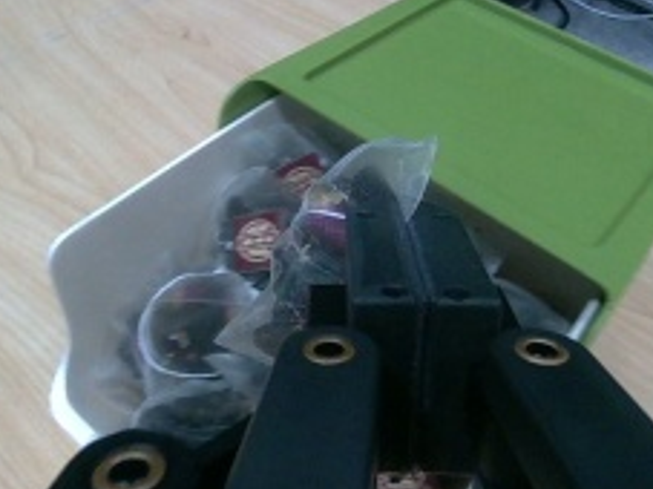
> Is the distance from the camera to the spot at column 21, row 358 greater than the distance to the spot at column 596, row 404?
Yes
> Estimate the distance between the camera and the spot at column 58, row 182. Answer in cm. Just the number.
35.8
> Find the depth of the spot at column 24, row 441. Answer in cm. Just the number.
26.0
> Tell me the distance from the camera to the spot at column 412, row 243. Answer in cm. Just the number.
9.7
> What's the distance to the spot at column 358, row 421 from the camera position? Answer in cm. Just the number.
6.2
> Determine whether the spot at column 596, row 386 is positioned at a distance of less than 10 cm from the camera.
Yes
